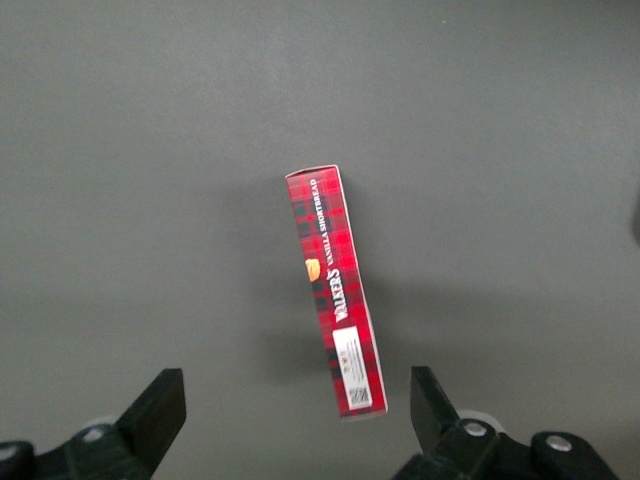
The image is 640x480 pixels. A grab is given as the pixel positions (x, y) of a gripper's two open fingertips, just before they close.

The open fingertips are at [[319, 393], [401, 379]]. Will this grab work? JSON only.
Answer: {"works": false, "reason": "off_balance"}

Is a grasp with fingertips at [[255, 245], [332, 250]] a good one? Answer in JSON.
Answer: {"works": false, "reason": "finger_hits_object"}

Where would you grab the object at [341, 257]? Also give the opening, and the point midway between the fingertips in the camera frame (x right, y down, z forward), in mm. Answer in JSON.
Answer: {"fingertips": [[304, 297], [373, 283]], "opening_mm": 62, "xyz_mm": [14, 40, 342]}

